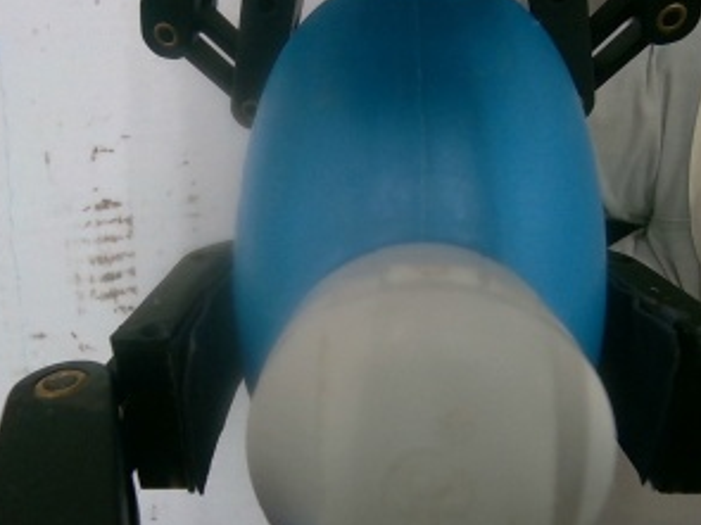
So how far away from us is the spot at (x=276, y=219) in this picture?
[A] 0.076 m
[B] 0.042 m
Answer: [A]
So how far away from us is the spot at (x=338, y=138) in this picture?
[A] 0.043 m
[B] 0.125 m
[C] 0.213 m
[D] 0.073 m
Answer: [D]
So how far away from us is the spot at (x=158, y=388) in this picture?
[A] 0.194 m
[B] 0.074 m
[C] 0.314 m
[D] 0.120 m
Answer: [B]
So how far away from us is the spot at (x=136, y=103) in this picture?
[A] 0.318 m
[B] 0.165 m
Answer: [A]
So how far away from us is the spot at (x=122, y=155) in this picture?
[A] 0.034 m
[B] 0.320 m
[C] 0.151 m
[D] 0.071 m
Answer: [B]
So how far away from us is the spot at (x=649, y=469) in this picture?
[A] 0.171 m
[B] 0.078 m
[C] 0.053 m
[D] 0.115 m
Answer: [B]
